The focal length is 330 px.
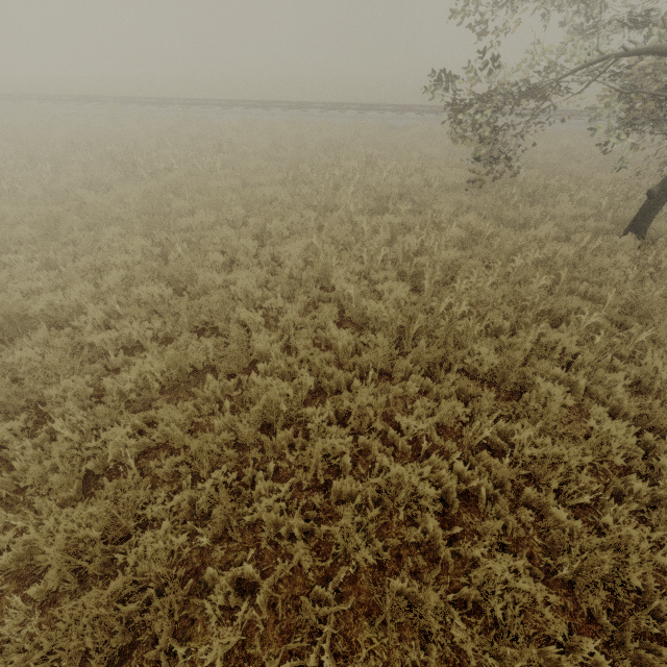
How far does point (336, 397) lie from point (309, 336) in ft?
4.45

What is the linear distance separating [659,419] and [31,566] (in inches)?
290

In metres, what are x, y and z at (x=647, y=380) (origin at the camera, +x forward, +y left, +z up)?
(4.89, -4.61, -0.70)

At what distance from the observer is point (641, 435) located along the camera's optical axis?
14.8 ft

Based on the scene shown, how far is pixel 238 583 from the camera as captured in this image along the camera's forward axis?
3236mm

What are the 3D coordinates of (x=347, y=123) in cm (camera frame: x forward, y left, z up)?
(1748, -74, 1101)

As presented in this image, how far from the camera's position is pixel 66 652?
264cm

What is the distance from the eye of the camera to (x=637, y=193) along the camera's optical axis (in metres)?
10.0

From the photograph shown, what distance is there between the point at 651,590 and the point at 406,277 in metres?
5.29

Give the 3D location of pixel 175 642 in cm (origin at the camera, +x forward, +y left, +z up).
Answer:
(285, 135, -264)

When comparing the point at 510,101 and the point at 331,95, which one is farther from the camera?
the point at 331,95

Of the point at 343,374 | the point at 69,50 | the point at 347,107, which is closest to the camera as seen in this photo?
the point at 343,374

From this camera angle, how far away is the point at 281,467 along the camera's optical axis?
4.11m

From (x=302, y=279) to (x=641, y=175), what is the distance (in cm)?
1226

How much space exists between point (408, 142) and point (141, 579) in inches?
605

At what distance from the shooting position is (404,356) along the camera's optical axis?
554 centimetres

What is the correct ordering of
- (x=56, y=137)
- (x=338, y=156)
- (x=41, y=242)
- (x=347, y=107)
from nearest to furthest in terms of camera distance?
(x=41, y=242) < (x=338, y=156) < (x=56, y=137) < (x=347, y=107)

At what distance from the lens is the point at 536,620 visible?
307cm

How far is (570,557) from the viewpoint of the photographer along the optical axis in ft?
10.8

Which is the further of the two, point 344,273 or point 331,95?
point 331,95

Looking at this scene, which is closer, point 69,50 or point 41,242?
point 41,242

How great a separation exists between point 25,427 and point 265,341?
10.5ft
